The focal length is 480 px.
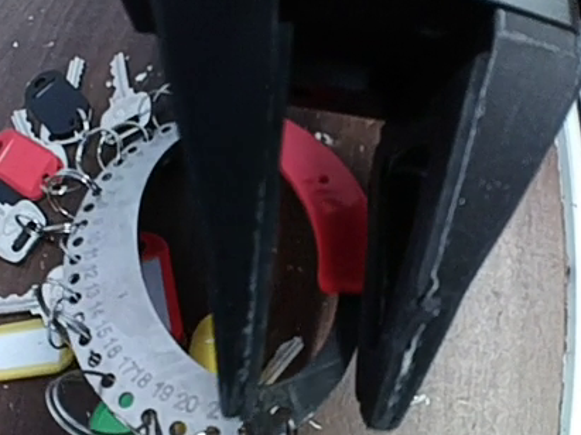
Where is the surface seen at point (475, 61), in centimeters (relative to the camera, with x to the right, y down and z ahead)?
(2.8, -2.3, 6.5)

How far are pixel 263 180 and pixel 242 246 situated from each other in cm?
1.1

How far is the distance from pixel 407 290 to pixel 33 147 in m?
0.170

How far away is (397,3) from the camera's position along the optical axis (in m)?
0.067

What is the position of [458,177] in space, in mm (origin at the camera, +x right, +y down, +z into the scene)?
(25, -6, 69)

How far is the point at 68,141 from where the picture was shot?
18.6 cm

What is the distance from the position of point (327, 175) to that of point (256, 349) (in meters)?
0.067

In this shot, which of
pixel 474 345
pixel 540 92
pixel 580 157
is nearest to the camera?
pixel 540 92

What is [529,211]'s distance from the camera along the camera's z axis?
0.543 feet

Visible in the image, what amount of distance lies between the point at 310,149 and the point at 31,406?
131 mm

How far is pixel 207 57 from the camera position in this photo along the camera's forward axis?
0.063 meters

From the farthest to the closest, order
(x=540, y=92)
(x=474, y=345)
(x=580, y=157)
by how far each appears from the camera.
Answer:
(x=580, y=157), (x=474, y=345), (x=540, y=92)

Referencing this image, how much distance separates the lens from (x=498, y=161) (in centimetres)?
6.8

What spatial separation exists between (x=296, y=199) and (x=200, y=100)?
10.7cm

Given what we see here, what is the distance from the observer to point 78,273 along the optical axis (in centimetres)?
11.8

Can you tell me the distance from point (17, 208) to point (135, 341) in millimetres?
102

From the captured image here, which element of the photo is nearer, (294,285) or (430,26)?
(430,26)

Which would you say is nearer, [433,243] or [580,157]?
[433,243]

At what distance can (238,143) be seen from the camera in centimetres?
6.7

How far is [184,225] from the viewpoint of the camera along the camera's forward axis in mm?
169

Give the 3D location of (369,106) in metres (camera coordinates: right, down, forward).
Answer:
(0.019, -0.027, 0.112)

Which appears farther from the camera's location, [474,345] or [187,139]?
[474,345]

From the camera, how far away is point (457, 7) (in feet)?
0.214
